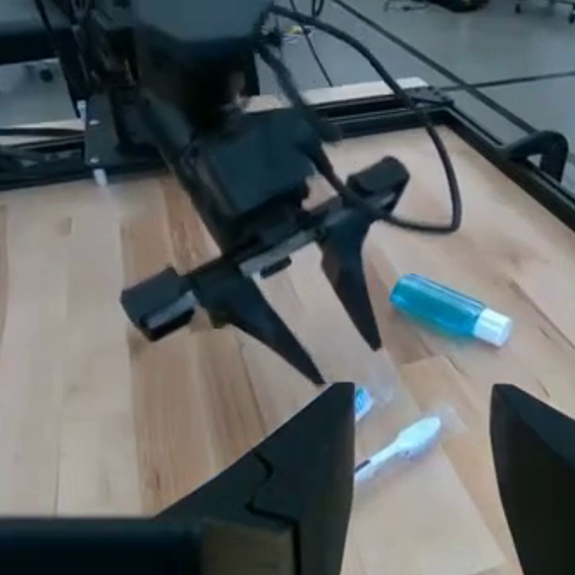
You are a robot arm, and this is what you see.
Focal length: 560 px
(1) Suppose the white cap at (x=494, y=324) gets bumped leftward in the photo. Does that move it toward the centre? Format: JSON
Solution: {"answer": "yes"}
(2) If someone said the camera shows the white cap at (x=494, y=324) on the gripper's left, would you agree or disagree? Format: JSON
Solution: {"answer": "disagree"}
